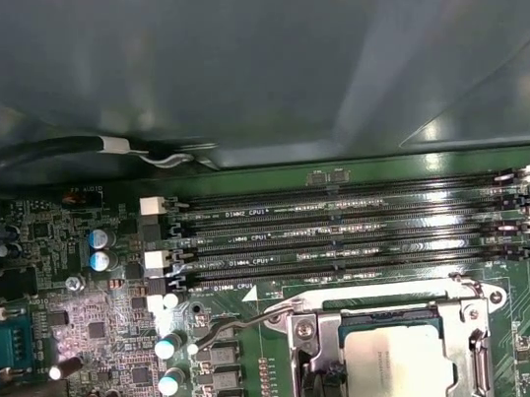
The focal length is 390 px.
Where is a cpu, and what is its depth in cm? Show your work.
Location: (398, 367)
Endpoints: (348, 383), (452, 372)
Size in pixels = √((452 − 348)² + (383 − 372)²) = 105 px
True size ≈ 4.3 cm
Depth = focal length × true size ÷ size in pixels = 390 × 4.3 ÷ 105 = 16.0 cm
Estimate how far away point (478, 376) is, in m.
0.161
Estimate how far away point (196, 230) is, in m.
0.162
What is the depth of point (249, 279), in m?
0.165
